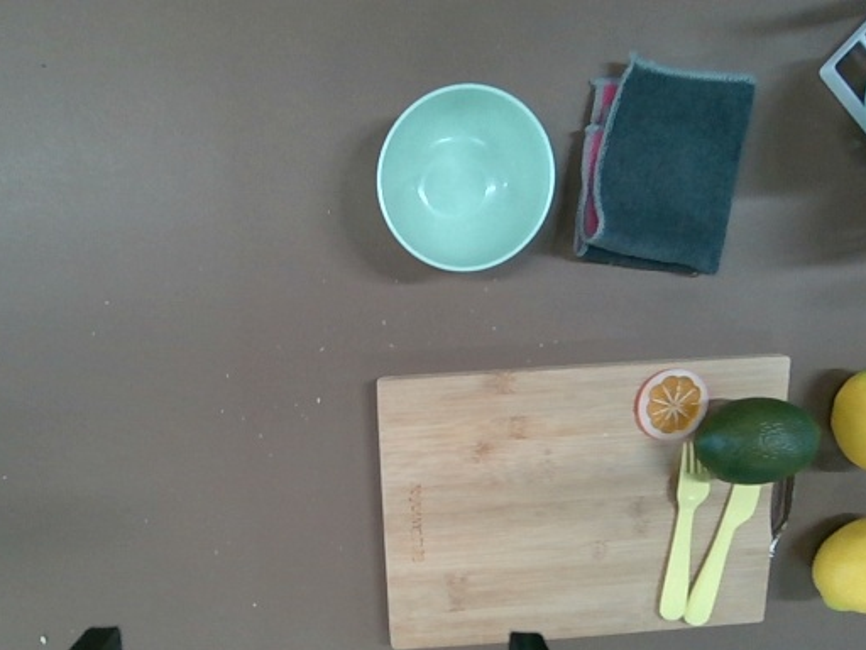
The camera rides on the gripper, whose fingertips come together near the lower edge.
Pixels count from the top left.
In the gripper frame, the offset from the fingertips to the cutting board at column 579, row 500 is 0.190 meters right, 0.057 meters down and 0.365 meters forward.
